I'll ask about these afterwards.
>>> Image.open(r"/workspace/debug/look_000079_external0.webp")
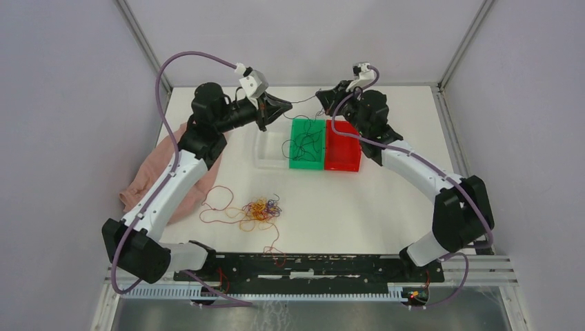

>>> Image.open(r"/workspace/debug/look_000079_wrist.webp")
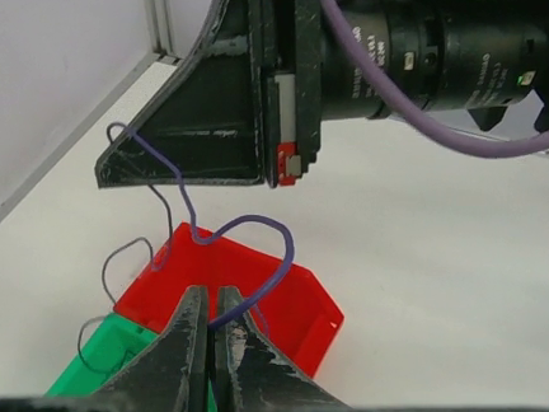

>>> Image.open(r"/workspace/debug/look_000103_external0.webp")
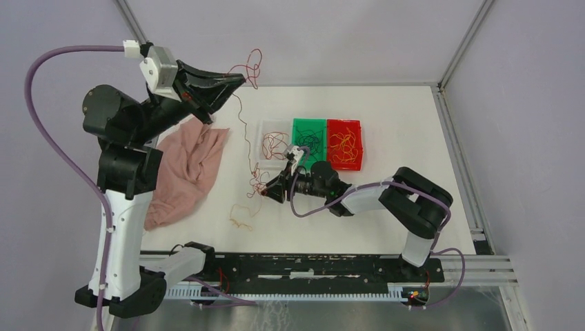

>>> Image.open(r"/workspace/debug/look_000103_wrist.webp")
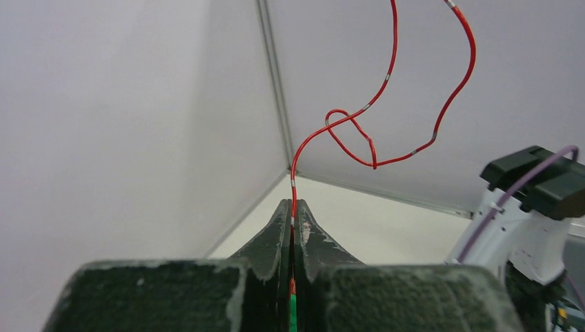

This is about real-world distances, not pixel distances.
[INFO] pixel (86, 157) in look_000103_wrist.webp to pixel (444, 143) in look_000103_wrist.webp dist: 0.87m
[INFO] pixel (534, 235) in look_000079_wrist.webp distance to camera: 0.65m
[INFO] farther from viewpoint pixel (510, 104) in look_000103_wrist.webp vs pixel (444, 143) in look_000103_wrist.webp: pixel (444, 143) in look_000103_wrist.webp
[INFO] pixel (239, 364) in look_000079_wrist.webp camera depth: 0.09m
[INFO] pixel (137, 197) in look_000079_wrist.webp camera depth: 0.68m
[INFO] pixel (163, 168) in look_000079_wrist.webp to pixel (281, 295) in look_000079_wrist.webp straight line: 0.31m
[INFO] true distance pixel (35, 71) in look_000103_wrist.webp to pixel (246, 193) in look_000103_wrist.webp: 0.63m
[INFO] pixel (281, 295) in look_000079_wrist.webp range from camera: 0.54m
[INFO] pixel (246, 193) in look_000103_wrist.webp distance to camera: 1.00m
